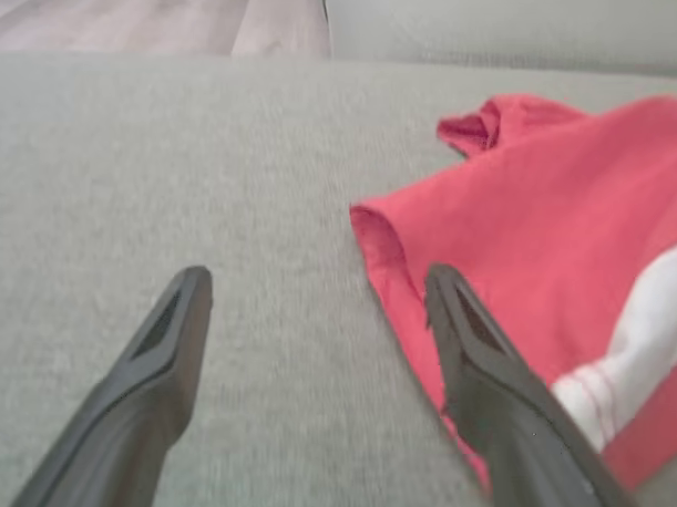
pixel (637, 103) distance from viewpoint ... 21.3cm
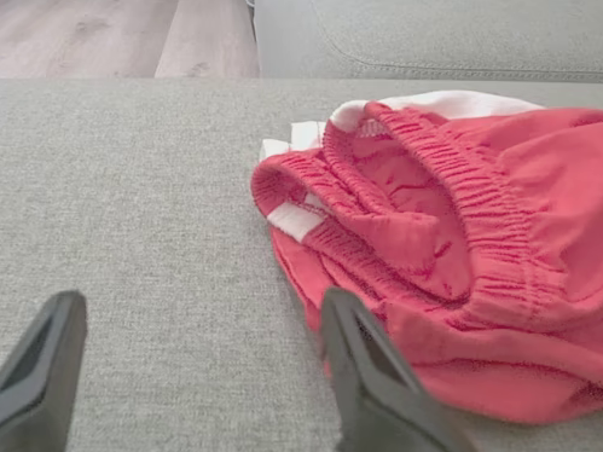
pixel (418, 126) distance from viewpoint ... 23.0cm
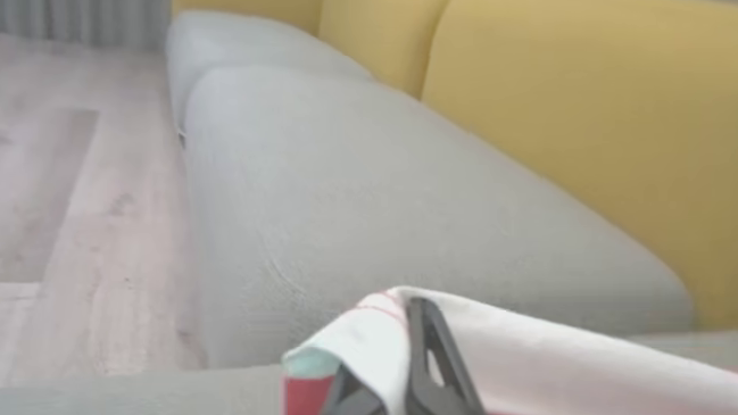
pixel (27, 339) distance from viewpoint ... 87.1cm
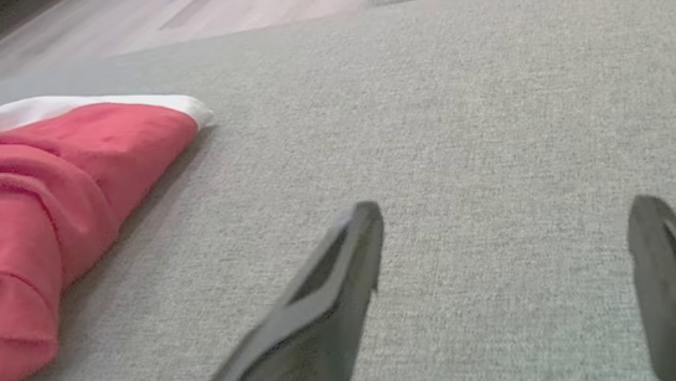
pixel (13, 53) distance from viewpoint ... 213.4cm
